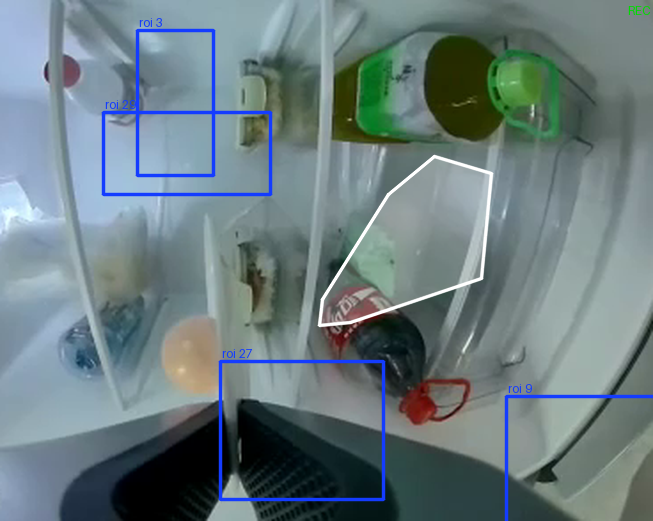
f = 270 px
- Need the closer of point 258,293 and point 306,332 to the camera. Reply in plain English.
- Checking point 258,293 against point 306,332, the one with less depth is point 306,332.
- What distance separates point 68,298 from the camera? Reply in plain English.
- The scene depth at point 68,298 is 243 mm.
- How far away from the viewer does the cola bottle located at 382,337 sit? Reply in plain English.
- In camera coordinates, the cola bottle located at 382,337 has a depth of 308 mm.
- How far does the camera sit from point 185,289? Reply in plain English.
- Seen from the camera, point 185,289 lies at a depth of 466 mm.
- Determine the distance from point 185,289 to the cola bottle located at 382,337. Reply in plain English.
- Straight-line distance, point 185,289 to the cola bottle located at 382,337: 370 mm.
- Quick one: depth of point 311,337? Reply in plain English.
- Along the camera's viewing axis, point 311,337 is 407 mm out.
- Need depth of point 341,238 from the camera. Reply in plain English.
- Point 341,238 sits 516 mm from the camera.
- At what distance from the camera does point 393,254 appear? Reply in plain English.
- The z-distance from the camera to point 393,254 is 398 mm.
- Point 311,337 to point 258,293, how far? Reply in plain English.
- Measured in 3D, the distance from point 311,337 to point 258,293 is 124 mm.
